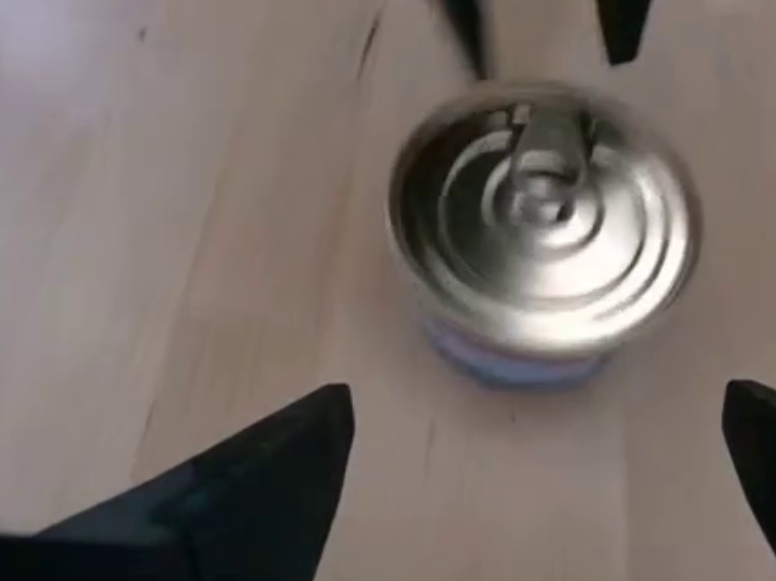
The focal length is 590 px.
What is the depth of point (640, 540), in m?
0.166
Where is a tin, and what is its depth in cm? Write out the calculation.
Position in the image: (542, 213)
Edge pixels: (435, 110), (628, 338)
Span in the image = sqrt((628 - 435)^2 + (338 - 110)^2) = 299 px
Physical span: about 8.1 cm
Distance = focal length * physical span / span in the image = 590 * 8.1 / 299 = 16.0 cm
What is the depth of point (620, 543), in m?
0.165
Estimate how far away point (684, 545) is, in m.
0.166
